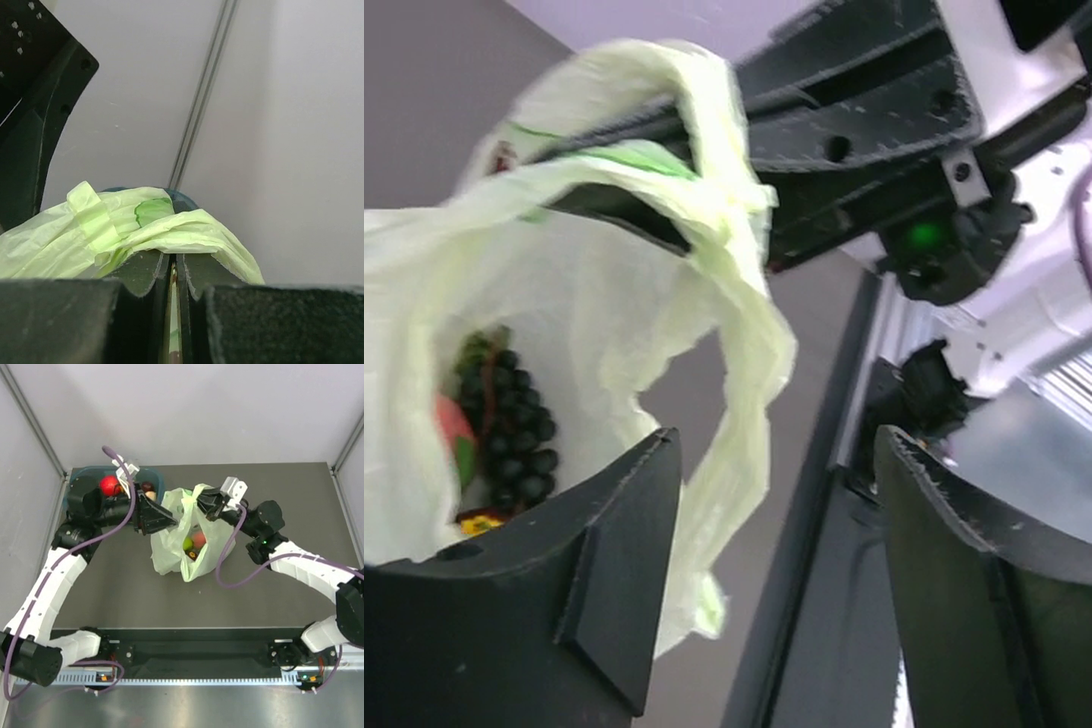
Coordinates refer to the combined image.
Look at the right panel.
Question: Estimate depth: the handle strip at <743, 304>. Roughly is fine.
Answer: approximately 15cm

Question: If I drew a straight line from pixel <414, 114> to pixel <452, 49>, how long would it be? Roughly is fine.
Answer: approximately 13cm

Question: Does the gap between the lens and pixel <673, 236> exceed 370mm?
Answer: no

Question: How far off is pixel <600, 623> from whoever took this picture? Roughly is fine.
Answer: approximately 9cm

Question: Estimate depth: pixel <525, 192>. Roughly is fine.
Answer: approximately 15cm

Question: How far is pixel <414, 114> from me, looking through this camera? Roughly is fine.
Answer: approximately 60cm

